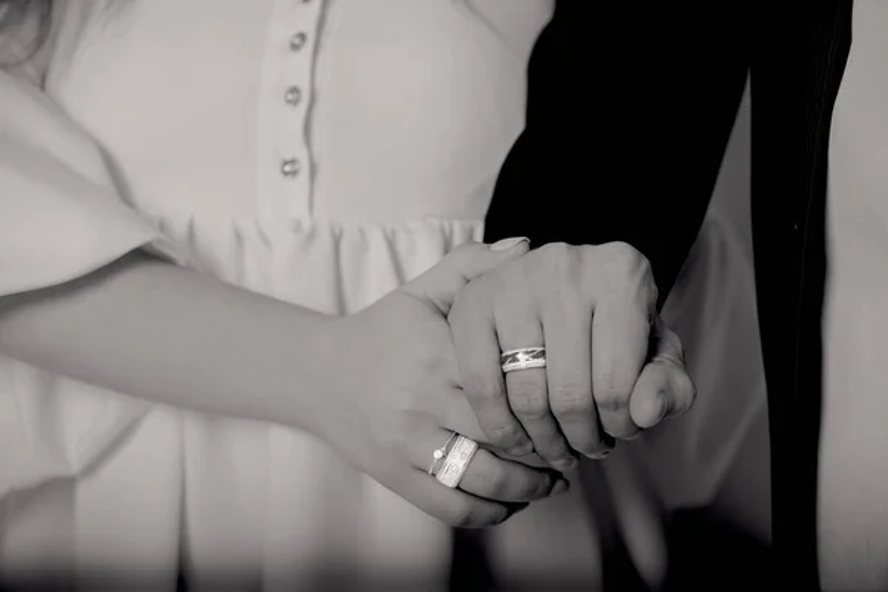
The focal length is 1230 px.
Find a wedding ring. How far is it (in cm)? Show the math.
Pixel: (456, 462)
Edges: (444, 484), (468, 438)
Size in pixels = √((468 - 444)² + (484 - 438)²) = 52 px
Real size ≈ 1.9 cm
Distance = focal length · real size / size in pixels = 1230 · 1.9 / 52 = 44.9 cm
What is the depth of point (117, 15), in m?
0.579
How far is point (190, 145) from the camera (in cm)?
55.0
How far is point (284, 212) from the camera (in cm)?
54.4
